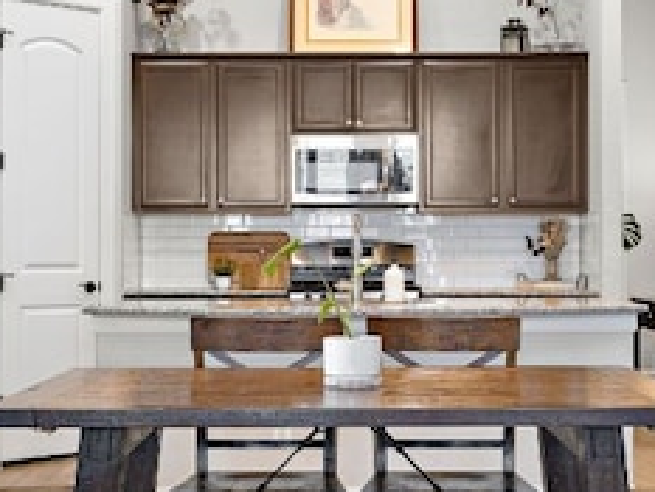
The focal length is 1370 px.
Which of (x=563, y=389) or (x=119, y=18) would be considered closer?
(x=563, y=389)

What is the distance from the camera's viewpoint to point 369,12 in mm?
8002

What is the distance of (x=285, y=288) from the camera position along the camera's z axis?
8005 millimetres

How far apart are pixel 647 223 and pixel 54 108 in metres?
5.24

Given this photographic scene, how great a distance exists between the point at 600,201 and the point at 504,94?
868mm

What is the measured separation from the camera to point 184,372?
146 inches

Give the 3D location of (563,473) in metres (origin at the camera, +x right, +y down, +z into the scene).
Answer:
(0.61, 0.58, 3.51)

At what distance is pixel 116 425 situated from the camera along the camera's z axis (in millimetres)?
2852

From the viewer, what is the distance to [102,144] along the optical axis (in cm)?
741

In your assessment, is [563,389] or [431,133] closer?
[563,389]

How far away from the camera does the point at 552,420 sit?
111 inches

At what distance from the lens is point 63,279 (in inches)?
284

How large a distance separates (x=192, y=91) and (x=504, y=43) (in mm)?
1814

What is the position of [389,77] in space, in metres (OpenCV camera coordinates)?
(0.36, -0.97, 7.89)

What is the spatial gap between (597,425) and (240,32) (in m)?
5.57

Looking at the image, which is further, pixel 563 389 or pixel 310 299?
pixel 310 299

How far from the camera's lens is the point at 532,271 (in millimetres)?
8039

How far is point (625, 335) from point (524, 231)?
302cm

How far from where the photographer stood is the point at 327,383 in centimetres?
325

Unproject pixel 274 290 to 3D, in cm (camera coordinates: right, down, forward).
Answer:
(-30, 26, 782)

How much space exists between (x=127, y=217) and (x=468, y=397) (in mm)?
4964
